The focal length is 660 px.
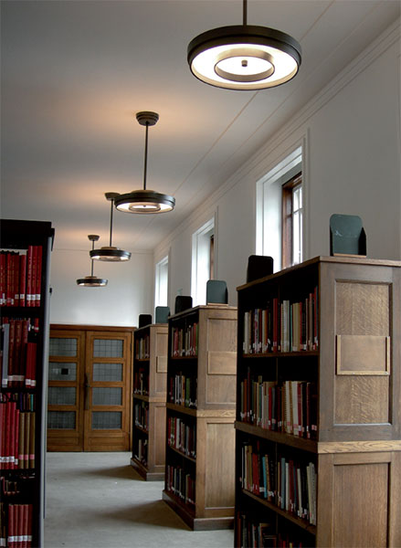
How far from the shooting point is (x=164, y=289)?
43.1 feet

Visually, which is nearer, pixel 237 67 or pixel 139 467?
pixel 237 67

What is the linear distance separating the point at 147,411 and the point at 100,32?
5726 mm

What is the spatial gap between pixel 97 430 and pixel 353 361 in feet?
30.2

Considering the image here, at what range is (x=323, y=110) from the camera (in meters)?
5.41

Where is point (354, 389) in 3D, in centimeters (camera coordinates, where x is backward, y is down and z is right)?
(-367, 65, 86)

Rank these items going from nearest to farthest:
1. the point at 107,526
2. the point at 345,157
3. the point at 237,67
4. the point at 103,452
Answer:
the point at 237,67
the point at 345,157
the point at 107,526
the point at 103,452

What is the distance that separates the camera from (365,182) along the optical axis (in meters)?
4.64

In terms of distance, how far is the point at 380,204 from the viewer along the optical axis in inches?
174

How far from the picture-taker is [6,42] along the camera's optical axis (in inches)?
188

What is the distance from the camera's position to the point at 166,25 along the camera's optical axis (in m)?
4.50

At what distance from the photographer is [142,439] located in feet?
31.2

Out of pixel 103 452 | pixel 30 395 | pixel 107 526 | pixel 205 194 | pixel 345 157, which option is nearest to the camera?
pixel 30 395

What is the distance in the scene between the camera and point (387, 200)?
14.2 ft

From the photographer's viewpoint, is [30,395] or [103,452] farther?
[103,452]

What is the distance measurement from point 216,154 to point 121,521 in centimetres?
398

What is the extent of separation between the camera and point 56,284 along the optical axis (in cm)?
1312

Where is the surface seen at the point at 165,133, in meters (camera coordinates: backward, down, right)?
(-6.69, -1.43, -0.35)

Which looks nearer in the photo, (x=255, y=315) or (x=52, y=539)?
(x=255, y=315)

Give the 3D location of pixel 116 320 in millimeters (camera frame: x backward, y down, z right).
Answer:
(-13305, 935, -1704)

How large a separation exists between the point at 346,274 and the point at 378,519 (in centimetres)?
137

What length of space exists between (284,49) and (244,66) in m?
0.29

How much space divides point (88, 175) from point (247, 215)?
222 cm
